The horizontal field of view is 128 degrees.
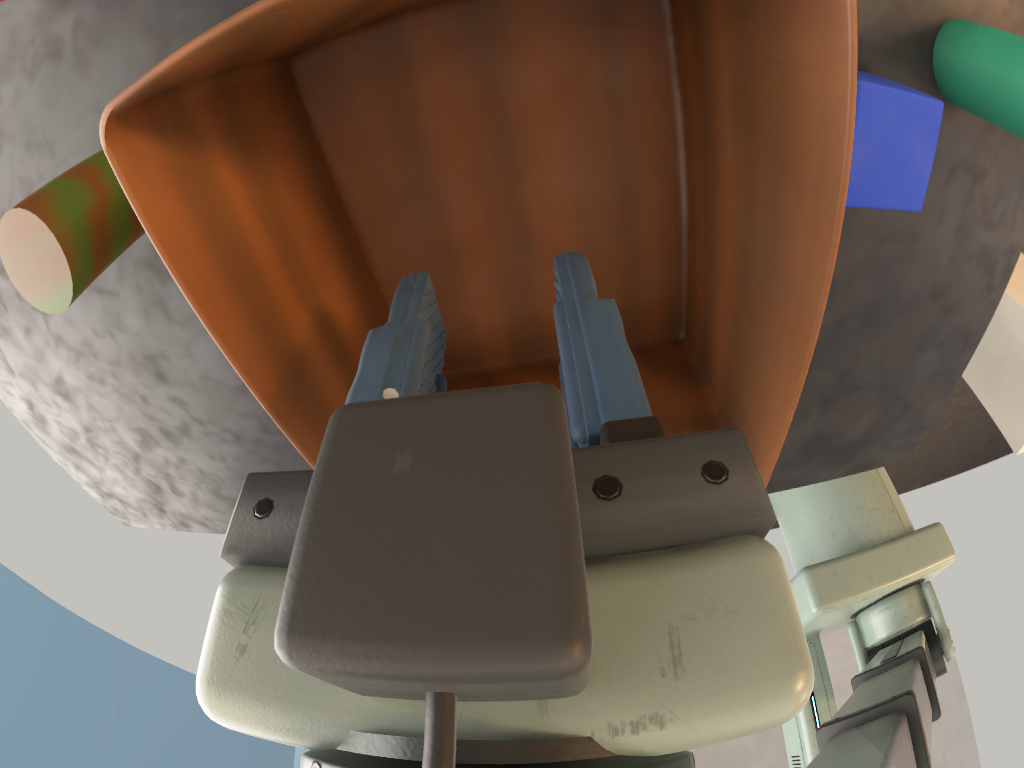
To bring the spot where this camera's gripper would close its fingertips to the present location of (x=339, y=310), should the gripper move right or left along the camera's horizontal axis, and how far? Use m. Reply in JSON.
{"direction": "left", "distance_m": 0.073}

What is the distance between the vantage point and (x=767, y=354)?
157mm

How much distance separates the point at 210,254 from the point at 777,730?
17.270ft

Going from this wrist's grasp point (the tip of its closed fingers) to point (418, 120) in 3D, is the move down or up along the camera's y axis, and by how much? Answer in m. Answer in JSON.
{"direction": "up", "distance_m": 0.092}

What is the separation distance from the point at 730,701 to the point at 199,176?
173 millimetres

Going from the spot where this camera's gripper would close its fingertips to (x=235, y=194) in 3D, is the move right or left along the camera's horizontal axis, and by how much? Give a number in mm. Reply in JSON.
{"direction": "left", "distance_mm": 88}

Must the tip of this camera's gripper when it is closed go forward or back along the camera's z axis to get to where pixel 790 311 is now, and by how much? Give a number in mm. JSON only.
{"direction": "back", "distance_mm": 24}

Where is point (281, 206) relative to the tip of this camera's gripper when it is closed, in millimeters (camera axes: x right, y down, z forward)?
(-85, -40, 0)

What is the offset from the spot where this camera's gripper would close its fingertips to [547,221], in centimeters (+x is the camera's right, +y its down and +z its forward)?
(2.3, -5.4, 7.1)

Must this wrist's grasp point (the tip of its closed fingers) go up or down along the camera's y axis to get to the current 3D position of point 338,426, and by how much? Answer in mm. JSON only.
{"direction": "down", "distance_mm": 35}

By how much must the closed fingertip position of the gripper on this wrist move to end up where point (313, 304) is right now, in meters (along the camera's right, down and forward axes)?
(-0.076, -0.003, 0.020)

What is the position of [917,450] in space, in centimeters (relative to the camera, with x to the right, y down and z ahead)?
(221.7, 36.4, 180.5)

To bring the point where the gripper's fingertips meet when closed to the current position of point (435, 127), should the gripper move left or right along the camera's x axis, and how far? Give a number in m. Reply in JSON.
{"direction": "left", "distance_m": 0.030}

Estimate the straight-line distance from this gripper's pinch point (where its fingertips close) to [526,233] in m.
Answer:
0.09

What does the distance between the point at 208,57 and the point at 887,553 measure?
935 mm

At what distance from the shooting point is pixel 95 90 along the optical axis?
0.472 feet

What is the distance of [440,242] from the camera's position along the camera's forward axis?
0.23 meters

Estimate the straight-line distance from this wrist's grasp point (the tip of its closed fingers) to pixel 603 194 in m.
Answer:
0.10

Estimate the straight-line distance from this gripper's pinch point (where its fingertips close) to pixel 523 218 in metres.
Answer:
0.09

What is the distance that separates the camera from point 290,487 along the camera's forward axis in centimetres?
7.7
